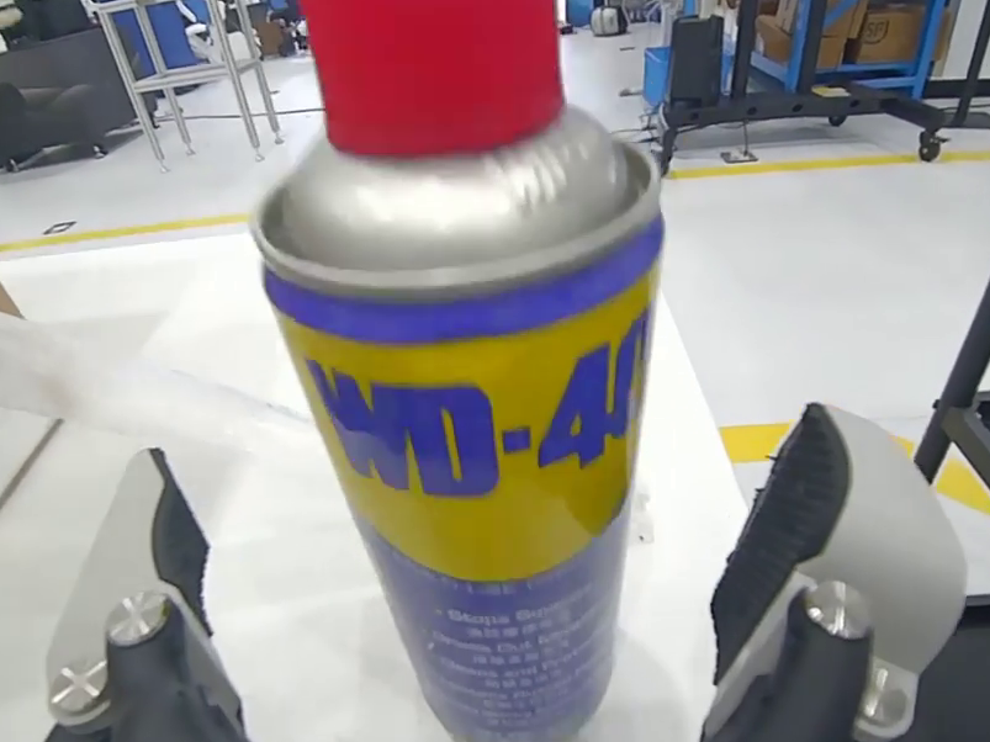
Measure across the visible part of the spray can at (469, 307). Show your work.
True span ≈ 5.5 cm
Endpoints: (266, 285), (649, 328)
Span in the image = sqrt((649 - 266)^2 + (328 - 285)^2) = 385 px
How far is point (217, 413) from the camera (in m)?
0.198
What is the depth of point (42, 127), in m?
3.588
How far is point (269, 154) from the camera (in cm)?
307.4
